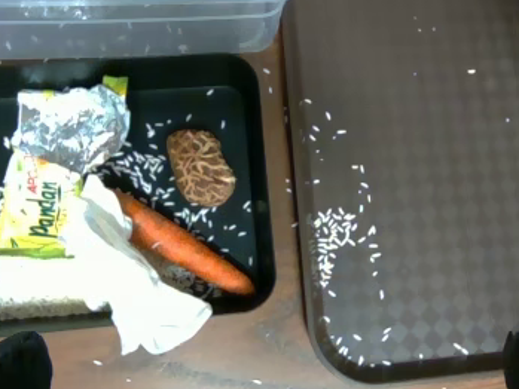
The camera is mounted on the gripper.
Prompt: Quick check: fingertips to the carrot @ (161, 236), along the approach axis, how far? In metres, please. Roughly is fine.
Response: Approx. 0.22m.

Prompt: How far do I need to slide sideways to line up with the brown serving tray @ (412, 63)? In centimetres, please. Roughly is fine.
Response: Should be 11cm to the right.

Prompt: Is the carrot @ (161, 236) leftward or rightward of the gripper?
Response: Confirmed: left.

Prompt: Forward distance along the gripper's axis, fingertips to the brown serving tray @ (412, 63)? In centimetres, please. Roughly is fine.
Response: Roughly 34cm ahead of the tips.

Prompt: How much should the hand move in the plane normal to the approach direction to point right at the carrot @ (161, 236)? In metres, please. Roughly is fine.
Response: You'd move 0.08m to the left and 0.11m down.

